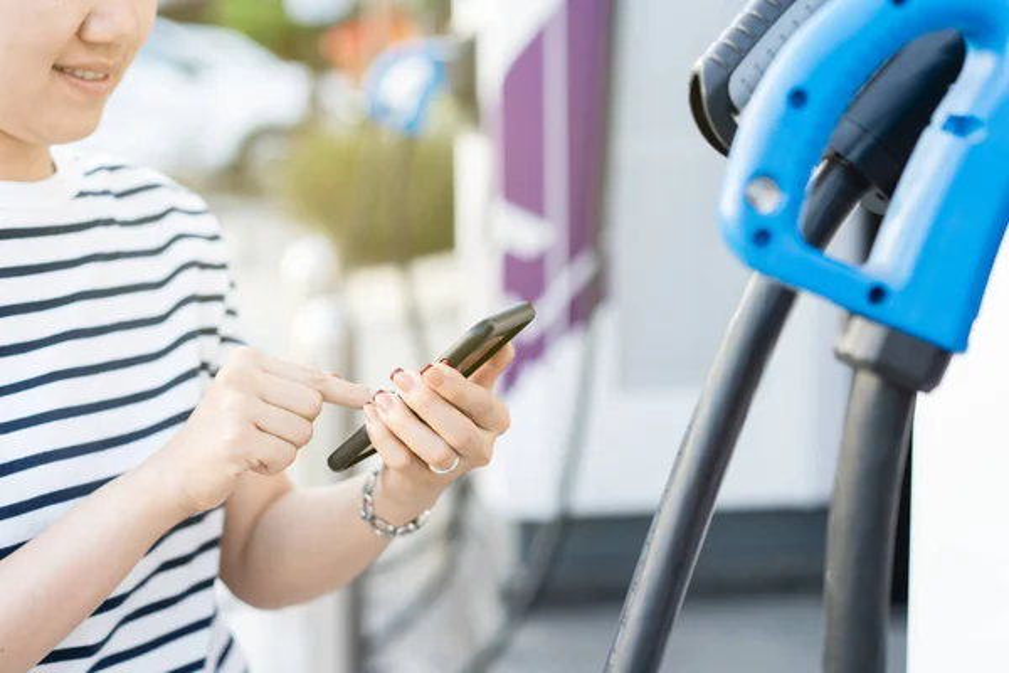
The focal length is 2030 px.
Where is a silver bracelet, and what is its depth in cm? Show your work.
Pixel: (382, 522)
Edge pixels: (362, 493), (414, 532)
Span in pixels = sqrt((414 - 362)^2 + (532 - 493)^2) = 65 px
Real span: about 4.4 cm
Depth = focal length * real span / span in pixels = 2030 * 4.4 / 65 = 137.4 cm
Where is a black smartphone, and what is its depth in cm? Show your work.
Pixel: (454, 359)
Edge pixels: (330, 468), (532, 305)
Span in pixels = sqrt((532 - 330)^2 + (468 - 305)^2) = 260 px
Real span: about 15.1 cm
Depth = focal length * real span / span in pixels = 2030 * 15.1 / 260 = 117.9 cm
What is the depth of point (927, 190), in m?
0.930
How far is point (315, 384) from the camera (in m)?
1.249
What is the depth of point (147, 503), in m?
1.238
